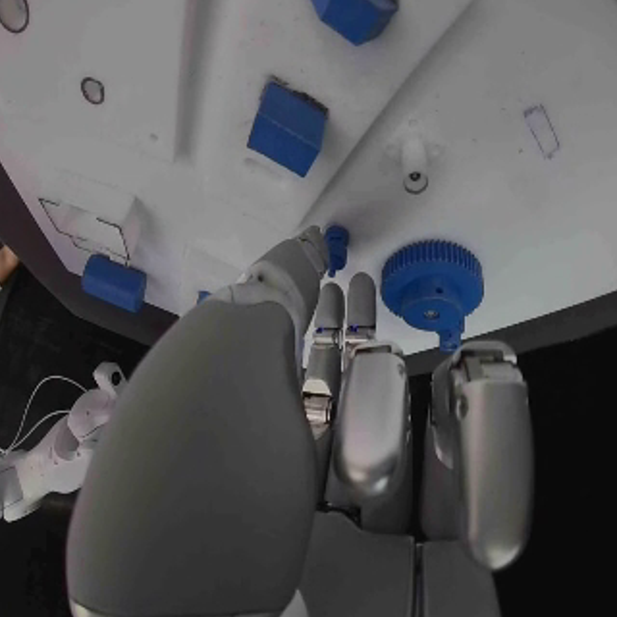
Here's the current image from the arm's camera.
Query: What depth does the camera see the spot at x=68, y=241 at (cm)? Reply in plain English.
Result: In this image, the depth of the spot at x=68, y=241 is roughly 19.2 cm.
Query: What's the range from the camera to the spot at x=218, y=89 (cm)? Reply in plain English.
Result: The distance between the lens and the spot at x=218, y=89 is 8.4 cm.
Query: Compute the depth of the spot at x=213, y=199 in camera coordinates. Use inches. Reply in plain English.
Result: The depth of the spot at x=213, y=199 is 5.2 in.
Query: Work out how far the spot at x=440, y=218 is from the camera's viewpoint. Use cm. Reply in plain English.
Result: The spot at x=440, y=218 lies at roughly 11.9 cm from the camera.
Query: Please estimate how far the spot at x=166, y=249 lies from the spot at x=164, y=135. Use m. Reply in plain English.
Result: The distance of the spot at x=166, y=249 from the spot at x=164, y=135 is about 0.106 m.
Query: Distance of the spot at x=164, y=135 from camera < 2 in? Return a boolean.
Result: false
